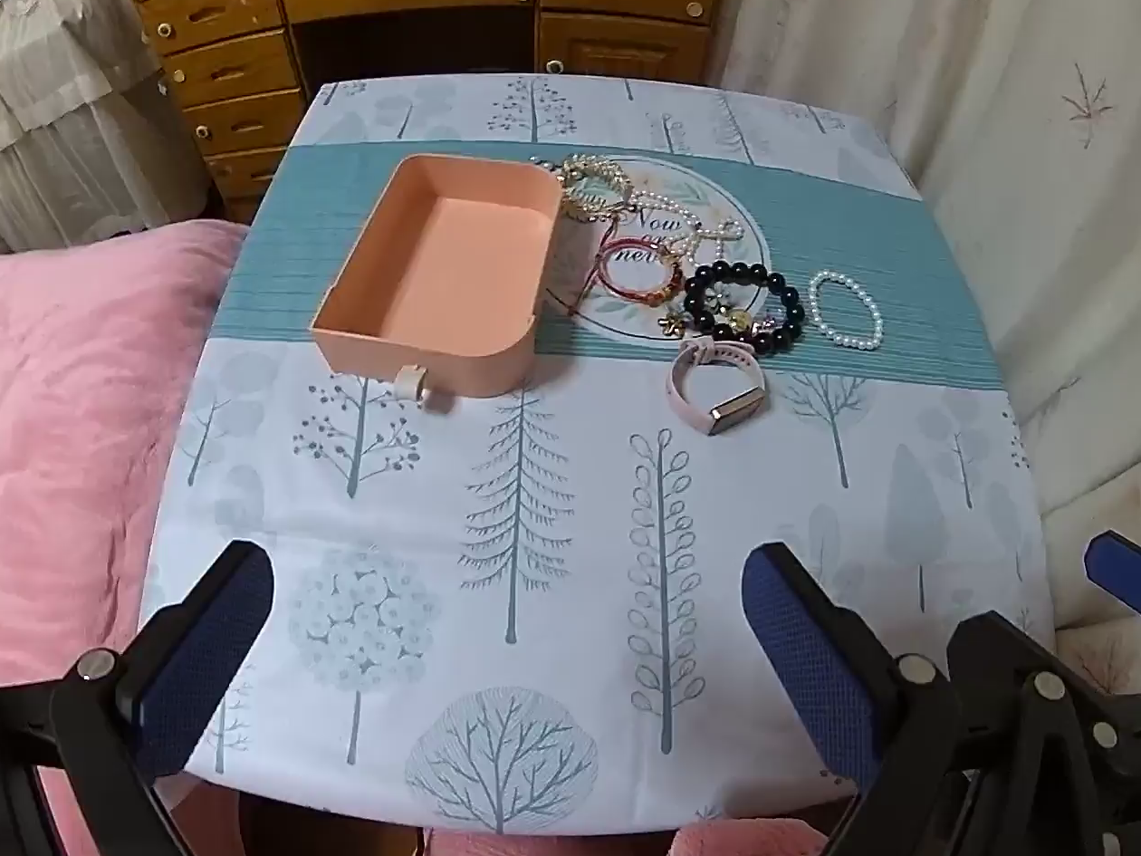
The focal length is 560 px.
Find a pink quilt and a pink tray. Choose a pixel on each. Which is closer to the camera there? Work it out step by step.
Pink quilt: pixel (53, 456), depth ~ 48.3 cm
Pink tray: pixel (436, 289), depth ~ 39.3 cm
Compare the depths: 39.3 < 48.3
Answer: pink tray
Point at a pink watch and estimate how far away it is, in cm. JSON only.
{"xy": [723, 416], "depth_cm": 31.4}
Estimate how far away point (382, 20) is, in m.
0.94
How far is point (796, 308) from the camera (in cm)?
36.5
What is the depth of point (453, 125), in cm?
49.3
